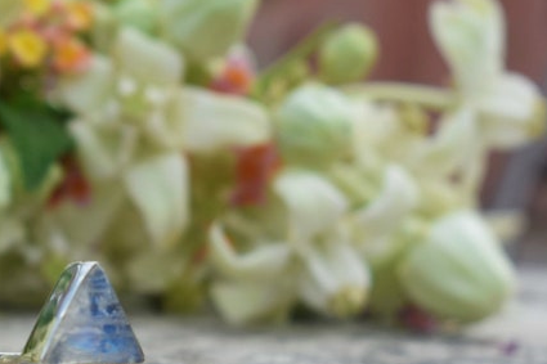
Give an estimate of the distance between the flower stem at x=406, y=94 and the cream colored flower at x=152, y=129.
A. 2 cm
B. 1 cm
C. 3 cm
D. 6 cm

D

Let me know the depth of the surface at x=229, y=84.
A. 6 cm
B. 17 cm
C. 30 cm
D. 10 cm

C

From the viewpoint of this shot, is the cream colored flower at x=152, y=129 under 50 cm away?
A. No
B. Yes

B

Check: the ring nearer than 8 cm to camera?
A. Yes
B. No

B

